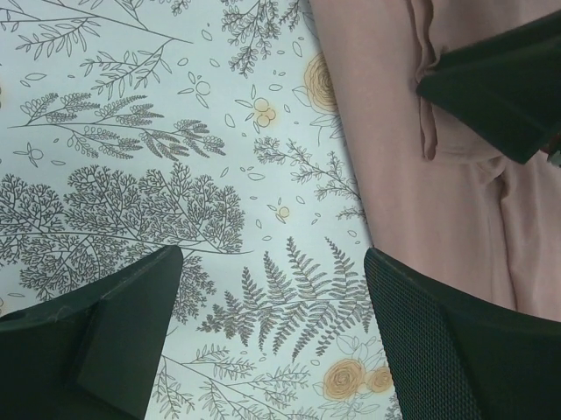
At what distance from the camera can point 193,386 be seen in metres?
0.244

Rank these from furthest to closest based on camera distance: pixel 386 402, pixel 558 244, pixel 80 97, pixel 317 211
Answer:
pixel 558 244, pixel 386 402, pixel 317 211, pixel 80 97

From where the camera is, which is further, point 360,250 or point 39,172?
point 360,250

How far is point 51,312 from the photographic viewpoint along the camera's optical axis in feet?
0.249

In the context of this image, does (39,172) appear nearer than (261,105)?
Yes

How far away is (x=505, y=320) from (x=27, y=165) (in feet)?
0.712

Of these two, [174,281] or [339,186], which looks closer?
[174,281]

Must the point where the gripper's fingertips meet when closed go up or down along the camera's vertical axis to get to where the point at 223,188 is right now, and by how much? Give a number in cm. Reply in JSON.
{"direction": "up", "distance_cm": 3.4}

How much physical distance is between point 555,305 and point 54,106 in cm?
46.2

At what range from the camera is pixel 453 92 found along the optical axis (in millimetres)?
212

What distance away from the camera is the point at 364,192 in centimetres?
24.7

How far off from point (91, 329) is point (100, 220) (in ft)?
0.450

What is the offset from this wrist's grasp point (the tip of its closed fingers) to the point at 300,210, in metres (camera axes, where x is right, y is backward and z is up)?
(0.020, -0.091, 0.020)

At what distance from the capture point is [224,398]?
0.834ft

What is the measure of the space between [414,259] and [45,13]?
0.929ft

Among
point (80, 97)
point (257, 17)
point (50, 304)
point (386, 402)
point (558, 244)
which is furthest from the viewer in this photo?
point (558, 244)

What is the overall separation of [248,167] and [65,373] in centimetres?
16.7

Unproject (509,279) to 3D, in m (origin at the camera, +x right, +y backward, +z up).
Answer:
(0.222, -0.320, -0.063)

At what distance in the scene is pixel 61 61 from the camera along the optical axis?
0.580 feet

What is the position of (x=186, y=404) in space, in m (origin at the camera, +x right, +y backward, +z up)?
(-0.063, -0.245, -0.138)

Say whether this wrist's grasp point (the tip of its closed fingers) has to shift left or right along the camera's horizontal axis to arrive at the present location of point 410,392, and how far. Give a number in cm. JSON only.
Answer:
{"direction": "right", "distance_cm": 4.1}

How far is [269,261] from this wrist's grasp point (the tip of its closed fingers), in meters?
0.094

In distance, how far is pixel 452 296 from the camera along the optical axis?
0.296 feet

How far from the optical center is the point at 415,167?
0.822ft

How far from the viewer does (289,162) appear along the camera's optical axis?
0.230 metres

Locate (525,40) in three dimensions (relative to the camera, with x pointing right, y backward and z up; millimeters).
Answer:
(150, -203, 103)
